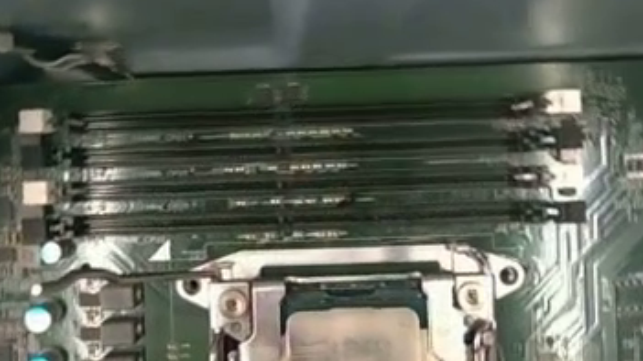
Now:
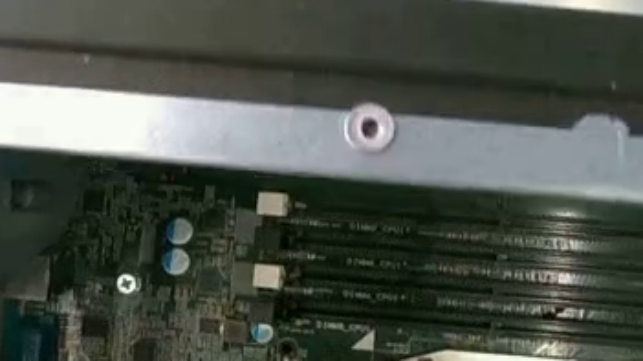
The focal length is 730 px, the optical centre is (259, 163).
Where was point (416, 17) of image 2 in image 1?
moved
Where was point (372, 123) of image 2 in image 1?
moved
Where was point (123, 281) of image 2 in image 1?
out of view
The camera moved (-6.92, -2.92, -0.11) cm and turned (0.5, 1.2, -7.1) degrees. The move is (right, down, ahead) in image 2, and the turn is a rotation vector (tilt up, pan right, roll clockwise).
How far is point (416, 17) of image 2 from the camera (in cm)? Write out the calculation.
Same point in image 1: it moved, so can't triangulate
Estimated depth ≈ 7.1 cm
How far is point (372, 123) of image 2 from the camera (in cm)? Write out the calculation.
Same point in image 1: it moved, so can't triangulate
Estimated depth ≈ 7.2 cm
